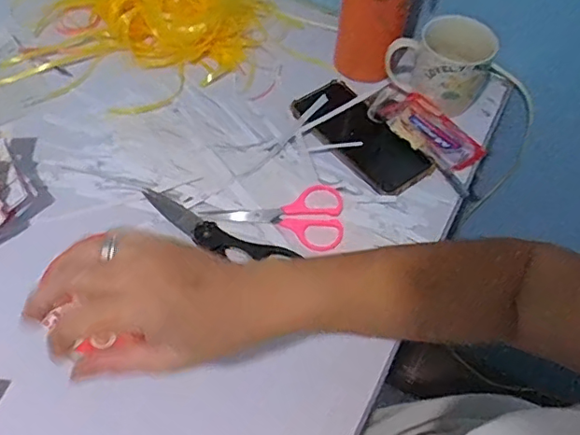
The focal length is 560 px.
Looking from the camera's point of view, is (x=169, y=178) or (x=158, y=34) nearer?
(x=169, y=178)

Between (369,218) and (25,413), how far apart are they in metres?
0.349

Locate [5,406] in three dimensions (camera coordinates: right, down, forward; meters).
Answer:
(-0.225, 0.149, 0.451)

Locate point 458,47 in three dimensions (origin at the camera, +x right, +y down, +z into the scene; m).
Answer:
(0.200, -0.203, 0.665)

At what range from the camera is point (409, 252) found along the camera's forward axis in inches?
15.61

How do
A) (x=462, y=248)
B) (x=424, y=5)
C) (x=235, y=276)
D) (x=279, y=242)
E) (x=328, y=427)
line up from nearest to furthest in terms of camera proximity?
(x=235, y=276)
(x=462, y=248)
(x=328, y=427)
(x=279, y=242)
(x=424, y=5)

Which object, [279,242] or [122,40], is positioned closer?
[279,242]

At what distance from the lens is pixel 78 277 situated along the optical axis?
0.322 m

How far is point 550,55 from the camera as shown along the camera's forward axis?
2.077ft

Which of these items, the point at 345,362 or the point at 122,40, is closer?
the point at 345,362

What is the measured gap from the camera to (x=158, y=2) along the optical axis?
67.3 centimetres

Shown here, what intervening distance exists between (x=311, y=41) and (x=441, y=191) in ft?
0.894

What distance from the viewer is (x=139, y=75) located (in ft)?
2.218

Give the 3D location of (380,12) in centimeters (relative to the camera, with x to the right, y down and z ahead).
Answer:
(10.1, -22.9, 62.5)

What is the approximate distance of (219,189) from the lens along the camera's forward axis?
57.2 cm

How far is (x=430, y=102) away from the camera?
0.634 m

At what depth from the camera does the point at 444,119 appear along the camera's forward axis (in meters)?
0.633

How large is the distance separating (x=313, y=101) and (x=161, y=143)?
0.182 meters

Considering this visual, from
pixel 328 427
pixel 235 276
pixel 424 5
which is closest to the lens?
pixel 235 276

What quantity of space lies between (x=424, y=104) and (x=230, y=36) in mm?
258

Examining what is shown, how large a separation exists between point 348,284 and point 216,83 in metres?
0.377

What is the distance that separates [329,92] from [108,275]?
1.351ft

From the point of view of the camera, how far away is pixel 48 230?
558 millimetres
